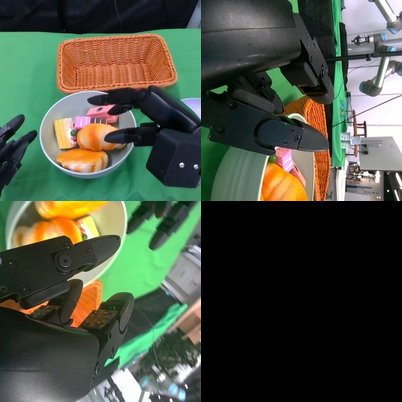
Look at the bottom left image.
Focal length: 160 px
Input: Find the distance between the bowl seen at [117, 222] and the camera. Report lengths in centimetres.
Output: 29.1cm
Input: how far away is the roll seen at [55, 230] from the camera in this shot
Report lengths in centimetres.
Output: 22.1cm
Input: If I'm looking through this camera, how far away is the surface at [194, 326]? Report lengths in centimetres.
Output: 221.6cm
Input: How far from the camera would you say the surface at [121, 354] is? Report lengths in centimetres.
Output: 114.5cm
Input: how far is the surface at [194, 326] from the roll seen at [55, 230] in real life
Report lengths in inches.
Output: 96.2in
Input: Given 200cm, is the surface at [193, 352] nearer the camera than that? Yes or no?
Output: no
